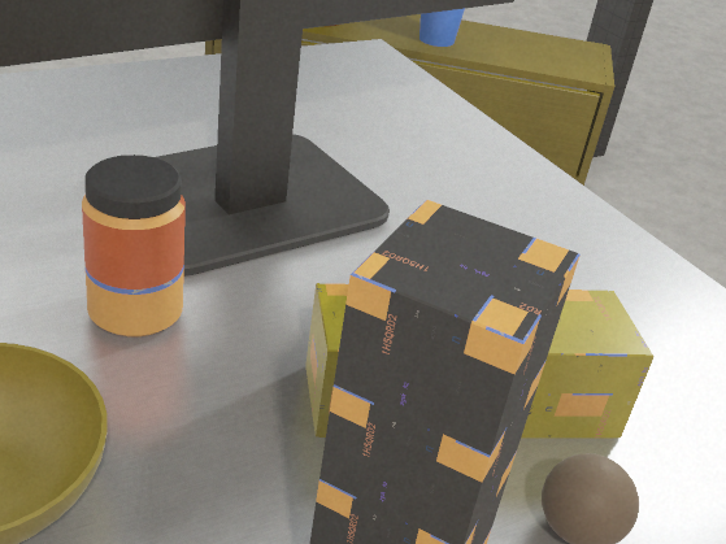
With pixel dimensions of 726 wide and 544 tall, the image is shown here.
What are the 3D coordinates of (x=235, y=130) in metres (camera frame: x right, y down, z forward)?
(-0.098, -0.109, 0.703)

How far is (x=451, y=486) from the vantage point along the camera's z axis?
37.0 cm

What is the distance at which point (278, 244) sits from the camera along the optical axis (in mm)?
719

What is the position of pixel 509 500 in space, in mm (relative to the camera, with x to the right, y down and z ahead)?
(86, 134, 543)

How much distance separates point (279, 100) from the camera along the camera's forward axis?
0.712 meters

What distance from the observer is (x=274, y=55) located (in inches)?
27.04

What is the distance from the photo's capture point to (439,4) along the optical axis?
0.791 metres

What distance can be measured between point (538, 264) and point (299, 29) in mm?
387

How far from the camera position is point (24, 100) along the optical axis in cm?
89.0

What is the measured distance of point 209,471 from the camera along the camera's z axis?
1.730 ft

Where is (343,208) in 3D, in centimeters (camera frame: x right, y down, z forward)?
(-1.7, -5.4, 77.6)

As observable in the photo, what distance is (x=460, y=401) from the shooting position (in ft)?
1.139

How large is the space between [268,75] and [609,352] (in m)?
0.325

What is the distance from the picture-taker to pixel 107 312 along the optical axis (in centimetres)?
60.0
